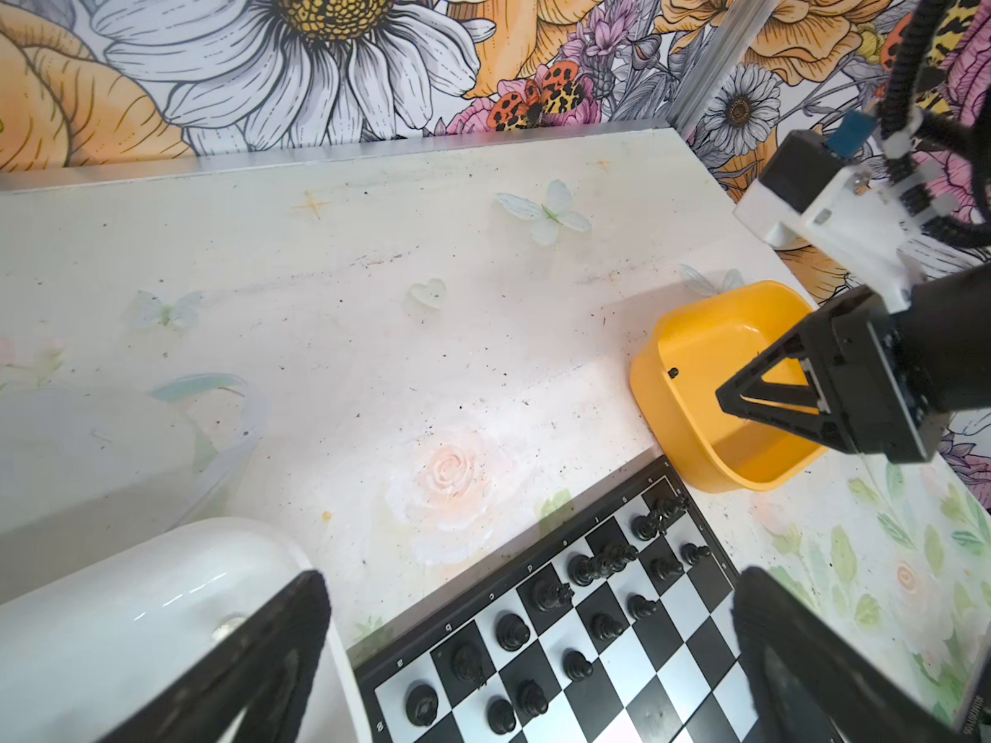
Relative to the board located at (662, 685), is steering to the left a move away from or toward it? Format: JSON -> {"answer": "away from"}
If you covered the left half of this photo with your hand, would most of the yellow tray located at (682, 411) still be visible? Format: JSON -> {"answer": "yes"}
